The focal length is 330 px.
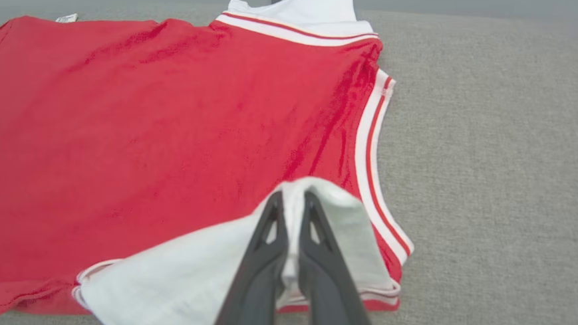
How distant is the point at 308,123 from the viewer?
0.256 metres

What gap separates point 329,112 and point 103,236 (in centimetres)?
18.6

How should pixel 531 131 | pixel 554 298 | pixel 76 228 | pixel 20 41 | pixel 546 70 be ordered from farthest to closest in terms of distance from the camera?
pixel 20 41
pixel 546 70
pixel 531 131
pixel 76 228
pixel 554 298

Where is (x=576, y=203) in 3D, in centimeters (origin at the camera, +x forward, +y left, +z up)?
(21.1, -19.7, -2.8)

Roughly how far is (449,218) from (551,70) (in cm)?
18.7

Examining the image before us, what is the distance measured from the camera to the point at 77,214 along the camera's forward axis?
22.8 centimetres

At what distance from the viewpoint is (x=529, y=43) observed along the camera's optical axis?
0.306m

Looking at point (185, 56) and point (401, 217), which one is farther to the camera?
point (185, 56)

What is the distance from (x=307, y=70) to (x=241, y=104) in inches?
2.60

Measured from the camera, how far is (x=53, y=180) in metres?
0.245

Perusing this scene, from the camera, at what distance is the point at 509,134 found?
24.3 centimetres

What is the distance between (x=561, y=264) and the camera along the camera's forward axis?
191 mm

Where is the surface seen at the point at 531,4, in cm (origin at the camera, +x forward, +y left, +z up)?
(55.3, -41.8, 27.3)

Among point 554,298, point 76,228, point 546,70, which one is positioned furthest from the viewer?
point 546,70

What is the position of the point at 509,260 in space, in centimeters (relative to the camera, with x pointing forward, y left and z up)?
(19.4, -13.8, -6.1)

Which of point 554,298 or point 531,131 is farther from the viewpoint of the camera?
point 531,131

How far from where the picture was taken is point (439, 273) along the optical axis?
19.2 cm

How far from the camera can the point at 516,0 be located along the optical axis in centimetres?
55.3

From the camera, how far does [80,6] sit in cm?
41.0

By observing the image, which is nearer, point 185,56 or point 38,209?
point 38,209

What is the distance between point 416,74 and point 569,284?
190 mm

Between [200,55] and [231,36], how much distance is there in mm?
35

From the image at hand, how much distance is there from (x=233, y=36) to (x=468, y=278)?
28.4 cm
